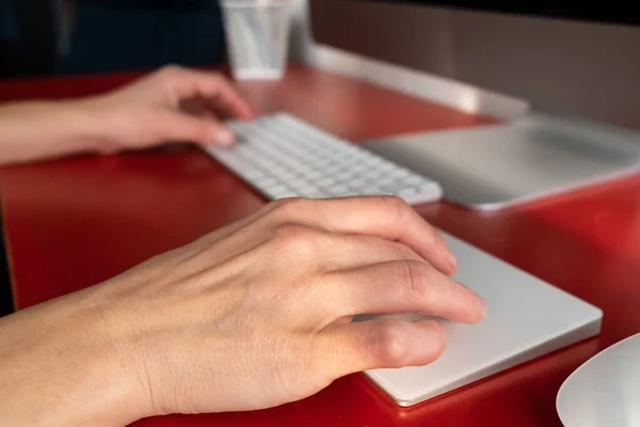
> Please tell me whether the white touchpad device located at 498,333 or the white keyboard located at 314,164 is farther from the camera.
the white keyboard
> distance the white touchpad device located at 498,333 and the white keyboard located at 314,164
roughly 25.6 centimetres
